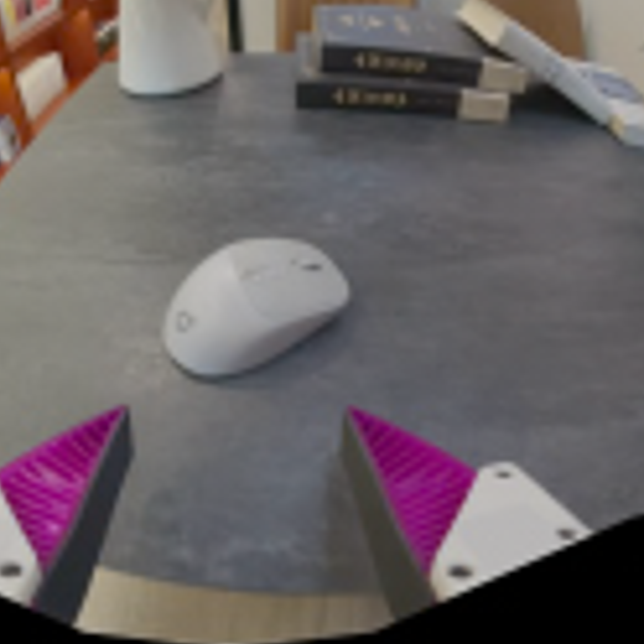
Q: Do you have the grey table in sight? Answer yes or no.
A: yes
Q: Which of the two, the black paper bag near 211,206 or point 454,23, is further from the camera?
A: I can't tell, because I don't see any black paper bag.
